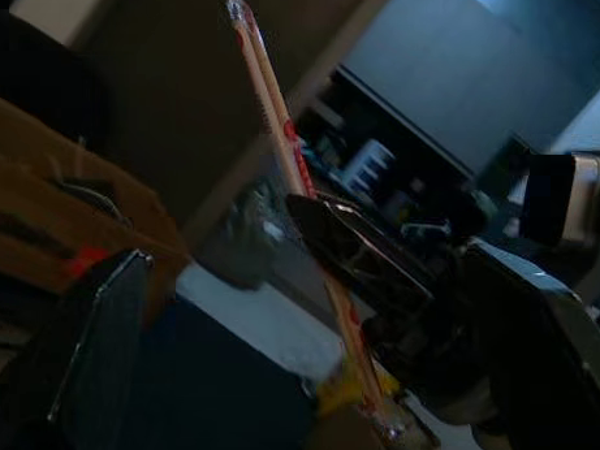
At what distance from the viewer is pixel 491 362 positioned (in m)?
0.10

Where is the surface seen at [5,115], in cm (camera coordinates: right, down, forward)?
(-51.8, -19.3, 88.5)

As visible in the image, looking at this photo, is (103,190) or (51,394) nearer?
(51,394)

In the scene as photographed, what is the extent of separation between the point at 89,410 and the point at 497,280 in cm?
7.0

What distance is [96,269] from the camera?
0.299ft

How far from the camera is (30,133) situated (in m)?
0.91

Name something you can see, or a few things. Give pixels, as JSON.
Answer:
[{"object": "packet", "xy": [280, 132]}]

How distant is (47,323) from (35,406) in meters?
0.01

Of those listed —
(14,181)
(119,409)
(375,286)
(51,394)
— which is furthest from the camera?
(14,181)

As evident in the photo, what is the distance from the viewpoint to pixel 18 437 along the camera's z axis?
61mm

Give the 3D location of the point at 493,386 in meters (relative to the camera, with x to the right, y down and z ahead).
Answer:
(0.035, 0.029, 0.099)

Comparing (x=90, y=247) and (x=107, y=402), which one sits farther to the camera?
(x=90, y=247)

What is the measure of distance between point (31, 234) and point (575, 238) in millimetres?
834

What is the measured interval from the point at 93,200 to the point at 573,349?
908mm

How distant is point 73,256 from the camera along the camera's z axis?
877mm

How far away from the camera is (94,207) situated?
870 millimetres

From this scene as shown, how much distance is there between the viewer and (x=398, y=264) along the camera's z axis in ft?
0.69

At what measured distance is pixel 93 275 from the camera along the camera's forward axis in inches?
3.48
